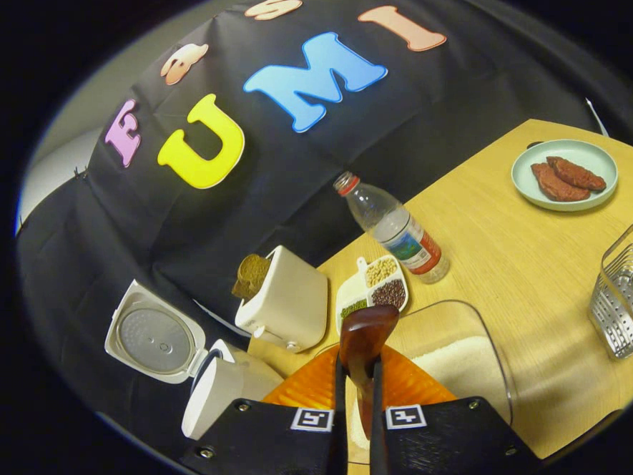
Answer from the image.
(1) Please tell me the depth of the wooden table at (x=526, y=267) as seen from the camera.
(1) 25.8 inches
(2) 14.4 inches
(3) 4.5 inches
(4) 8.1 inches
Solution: (4)
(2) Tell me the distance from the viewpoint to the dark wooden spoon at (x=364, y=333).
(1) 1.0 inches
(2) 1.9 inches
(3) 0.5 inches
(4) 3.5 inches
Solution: (4)
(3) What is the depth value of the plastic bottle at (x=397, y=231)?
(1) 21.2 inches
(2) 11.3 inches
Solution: (2)
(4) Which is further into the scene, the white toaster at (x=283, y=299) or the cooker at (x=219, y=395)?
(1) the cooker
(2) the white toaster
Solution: (2)
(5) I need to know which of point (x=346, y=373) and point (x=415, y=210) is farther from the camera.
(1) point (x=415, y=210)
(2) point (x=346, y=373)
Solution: (1)
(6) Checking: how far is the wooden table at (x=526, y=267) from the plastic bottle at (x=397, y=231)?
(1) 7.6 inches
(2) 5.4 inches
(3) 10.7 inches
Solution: (1)
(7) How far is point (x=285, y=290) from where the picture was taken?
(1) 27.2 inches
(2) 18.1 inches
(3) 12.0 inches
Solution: (2)
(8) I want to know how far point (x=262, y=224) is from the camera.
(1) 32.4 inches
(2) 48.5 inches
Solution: (1)
